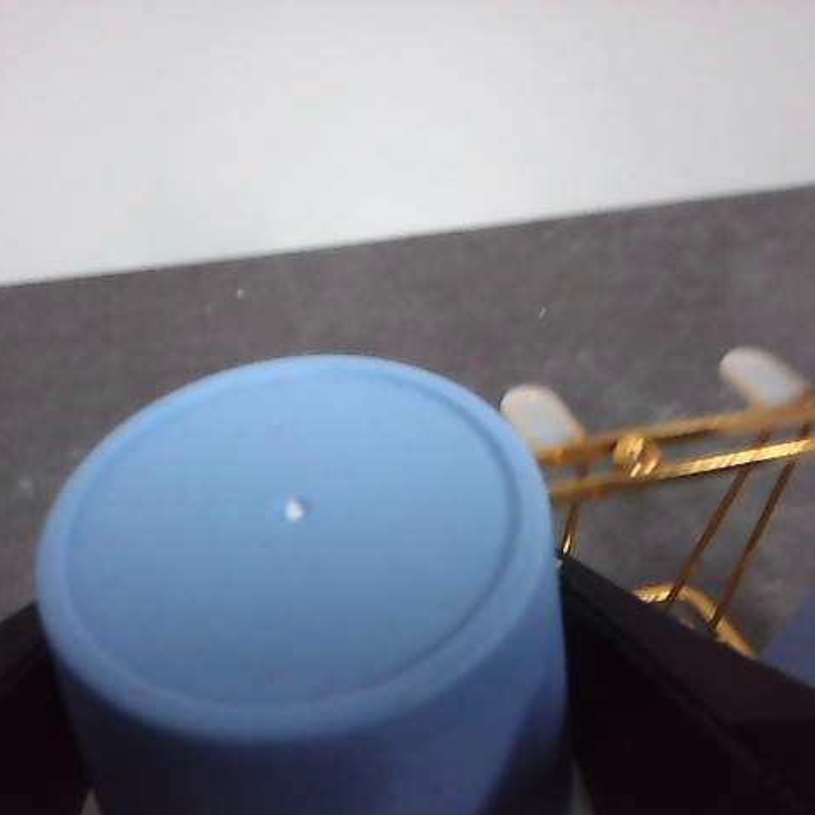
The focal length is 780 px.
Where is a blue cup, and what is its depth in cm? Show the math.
Pixel: (298, 600)
Endpoints: (38, 595), (555, 585)
Size in pixels = √((555 − 38)² + (595 − 585)²) = 517 px
Real size ≈ 5.5 cm
Distance = focal length × real size ÷ size in pixels = 780 × 5.5 ÷ 517 = 8.3 cm
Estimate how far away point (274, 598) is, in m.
0.079
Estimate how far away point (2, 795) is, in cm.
8.8
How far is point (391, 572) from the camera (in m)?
0.080
